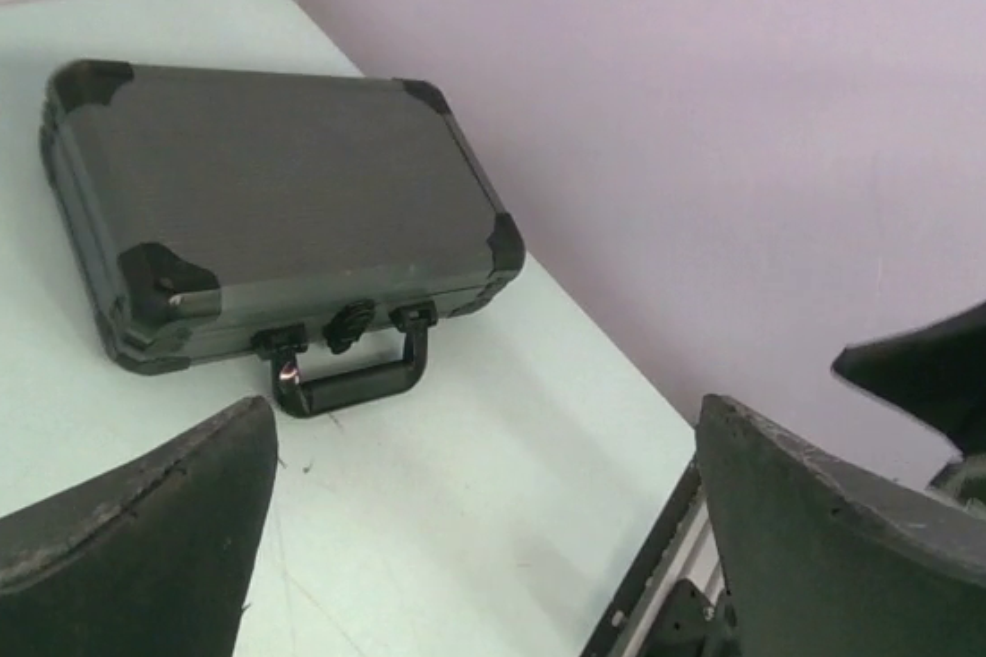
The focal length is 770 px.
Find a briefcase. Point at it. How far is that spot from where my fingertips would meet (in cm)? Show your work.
Where the fingertips would meet: pixel (484, 413), depth ≈ 14.9 cm
Briefcase: pixel (285, 215), depth ≈ 54.1 cm
Forward = object depth − fingertip depth = 54.1 − 14.9 = 39.2 cm
Right of the fingertips ≈ -14.4 cm
Down from the fingertips ≈ -9.2 cm
Total distance = √(forward² + right² + down²) = √(39.2² + (-14.4)² + (-9.2)²) = 42.8 cm
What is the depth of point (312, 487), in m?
0.552
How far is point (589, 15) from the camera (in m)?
0.722
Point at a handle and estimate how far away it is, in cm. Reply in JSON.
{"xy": [339, 391], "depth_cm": 58.1}
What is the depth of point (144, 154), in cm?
50.3
